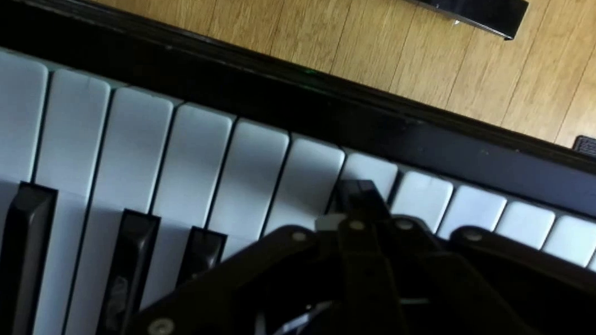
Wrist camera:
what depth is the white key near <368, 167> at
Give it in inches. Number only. 6.7
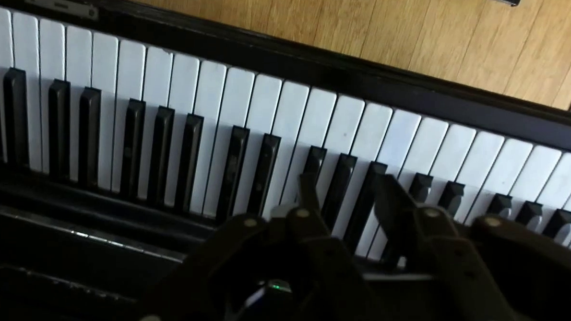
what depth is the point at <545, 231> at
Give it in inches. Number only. 12.4
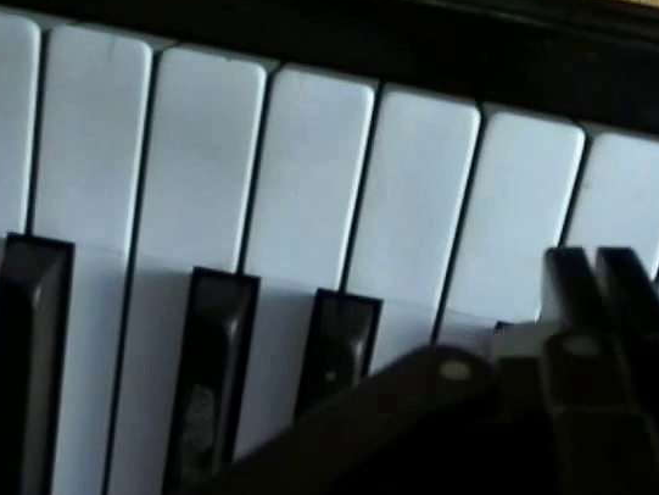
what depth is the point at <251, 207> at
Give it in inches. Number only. 8.0
